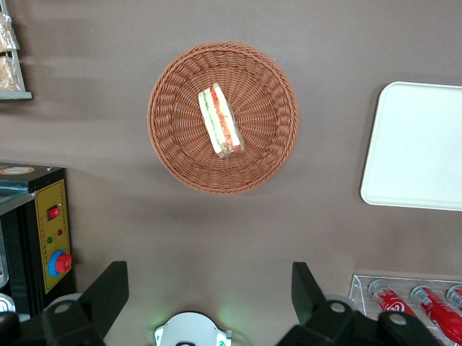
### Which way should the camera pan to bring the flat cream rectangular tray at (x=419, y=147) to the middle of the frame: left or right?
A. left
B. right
B. right

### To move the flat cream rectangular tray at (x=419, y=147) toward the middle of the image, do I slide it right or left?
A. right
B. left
B. left

